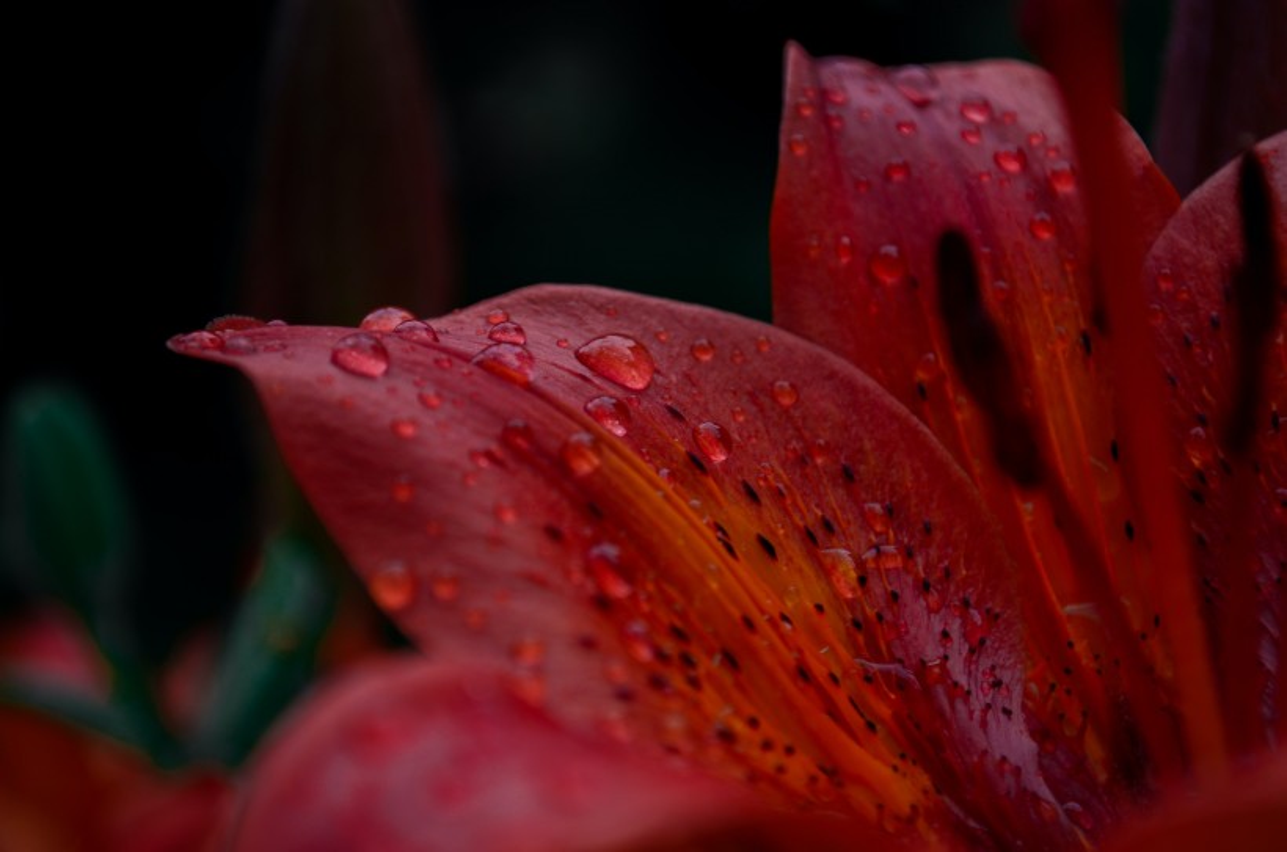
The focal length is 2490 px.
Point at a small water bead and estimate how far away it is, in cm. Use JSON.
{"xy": [619, 361], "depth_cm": 19.6}
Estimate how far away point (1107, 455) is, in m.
0.214
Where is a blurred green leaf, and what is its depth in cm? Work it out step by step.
Position in the image: (266, 651)
Endpoints: (218, 760), (311, 548)
Apparent size = √((311 - 218)² + (760 - 548)²) = 232 px
True size ≈ 2.4 cm
Depth = focal length · true size / apparent size = 2490 · 2.4 / 232 = 25.8 cm
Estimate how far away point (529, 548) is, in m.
0.175
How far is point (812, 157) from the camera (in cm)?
21.7
